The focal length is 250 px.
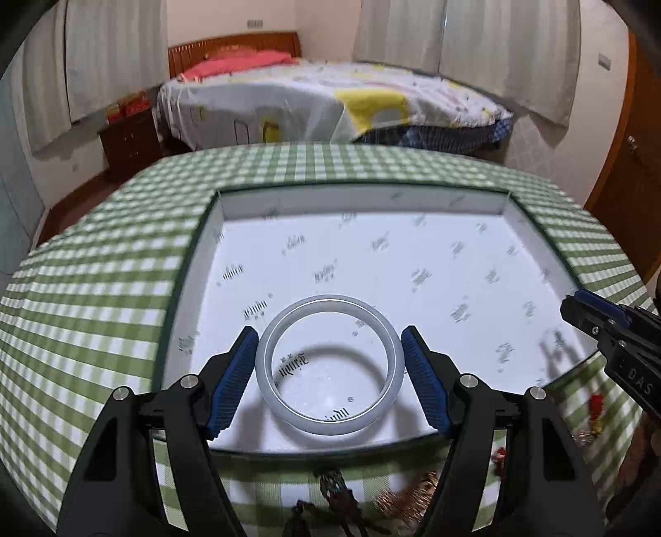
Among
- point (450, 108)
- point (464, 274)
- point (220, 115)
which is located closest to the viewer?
point (464, 274)

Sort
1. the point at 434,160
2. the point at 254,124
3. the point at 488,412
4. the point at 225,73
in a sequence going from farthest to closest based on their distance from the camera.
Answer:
the point at 225,73, the point at 254,124, the point at 434,160, the point at 488,412

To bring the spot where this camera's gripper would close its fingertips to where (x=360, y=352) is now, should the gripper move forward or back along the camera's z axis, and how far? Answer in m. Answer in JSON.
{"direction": "forward", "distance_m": 0.020}

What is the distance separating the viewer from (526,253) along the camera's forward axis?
0.217m

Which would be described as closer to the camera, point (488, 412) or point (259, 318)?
point (488, 412)

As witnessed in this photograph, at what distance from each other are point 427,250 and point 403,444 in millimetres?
159

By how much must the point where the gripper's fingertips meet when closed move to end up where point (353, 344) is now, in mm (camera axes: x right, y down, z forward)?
(14, 14, 24)

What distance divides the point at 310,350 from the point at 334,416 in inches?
1.73

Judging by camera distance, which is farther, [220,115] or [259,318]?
[220,115]

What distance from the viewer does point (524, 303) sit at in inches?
6.88

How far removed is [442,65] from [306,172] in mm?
1687

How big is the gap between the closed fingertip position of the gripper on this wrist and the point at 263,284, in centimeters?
7.6

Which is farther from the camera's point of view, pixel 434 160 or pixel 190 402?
pixel 434 160

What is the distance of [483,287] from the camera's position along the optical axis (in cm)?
18.7

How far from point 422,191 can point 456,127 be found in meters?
0.715

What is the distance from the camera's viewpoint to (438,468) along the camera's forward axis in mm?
100

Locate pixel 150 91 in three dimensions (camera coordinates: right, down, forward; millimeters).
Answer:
(-1453, -1406, 1285)

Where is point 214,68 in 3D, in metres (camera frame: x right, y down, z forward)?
(-0.838, -1.432, 1.278)

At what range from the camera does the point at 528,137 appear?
107.6 cm

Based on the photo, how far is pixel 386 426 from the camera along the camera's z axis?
11.9 cm

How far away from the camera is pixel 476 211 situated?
0.256m

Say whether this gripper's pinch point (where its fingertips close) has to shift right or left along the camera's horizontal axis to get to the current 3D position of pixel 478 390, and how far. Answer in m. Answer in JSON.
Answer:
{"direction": "right", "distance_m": 0.048}

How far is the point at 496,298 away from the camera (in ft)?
0.586

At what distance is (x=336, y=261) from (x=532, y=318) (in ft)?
0.588

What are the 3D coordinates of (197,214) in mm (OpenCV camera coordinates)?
(-146, -58, 250)

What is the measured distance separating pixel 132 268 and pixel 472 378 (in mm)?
270

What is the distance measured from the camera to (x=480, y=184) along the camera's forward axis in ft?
1.155
